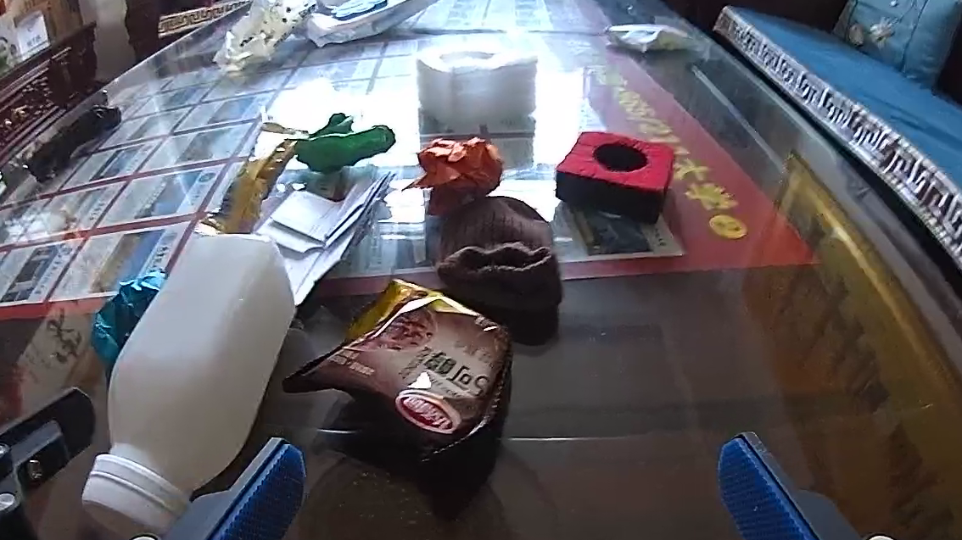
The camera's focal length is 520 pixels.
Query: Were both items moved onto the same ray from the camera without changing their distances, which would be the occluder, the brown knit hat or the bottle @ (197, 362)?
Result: the bottle
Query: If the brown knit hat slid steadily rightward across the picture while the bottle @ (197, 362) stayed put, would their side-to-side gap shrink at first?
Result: no
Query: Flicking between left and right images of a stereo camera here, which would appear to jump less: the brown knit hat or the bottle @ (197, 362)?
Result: the brown knit hat
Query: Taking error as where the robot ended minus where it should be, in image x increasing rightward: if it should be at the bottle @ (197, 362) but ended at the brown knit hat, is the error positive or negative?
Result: positive
